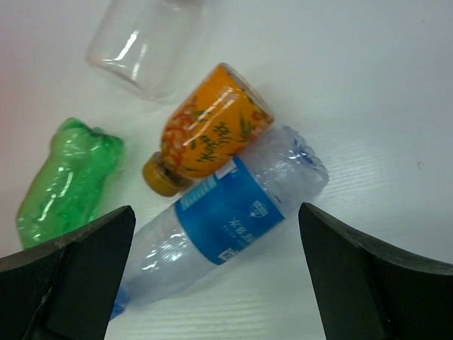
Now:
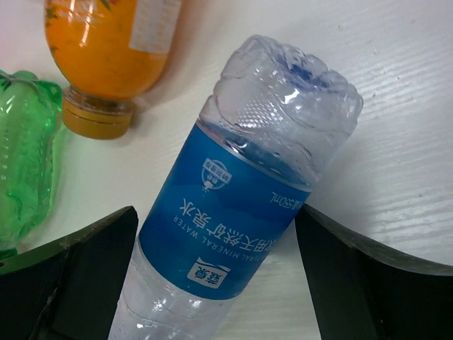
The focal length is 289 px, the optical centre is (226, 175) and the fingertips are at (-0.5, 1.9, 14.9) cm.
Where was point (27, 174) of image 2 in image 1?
[79, 200]
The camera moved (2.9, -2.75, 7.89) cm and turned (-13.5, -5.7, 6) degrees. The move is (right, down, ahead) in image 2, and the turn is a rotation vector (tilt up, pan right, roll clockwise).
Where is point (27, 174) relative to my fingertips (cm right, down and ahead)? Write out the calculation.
Match in image 1: (79, 200)
Lens distortion: small
Without the rotation = (79, 200) rotated by (13.5, 5.7, -6) degrees = (113, 145)
Parallax in x = 113 − 27 = 86 px
Pixels from centre = 113 − 226 = -113 px
Depth = (focal length × move right − pixels from centre × move ahead) ÷ parallax = (289 × 2.9 − (-113) × 7.89) ÷ 86 = (838.1 − (-891.57)) ÷ 86 = 1729.67 ÷ 86 = 20.1 cm
Right of the camera ≈ -14.0 cm
Down from the camera ≈ -0.1 cm
Offset = (right, down, depth) − fingertips = (-14.0, -0.1, 20.1) − (-0.5, 1.9, 14.9) = (-13.5, -2.0, 5.2) cm
Between the fingers? no
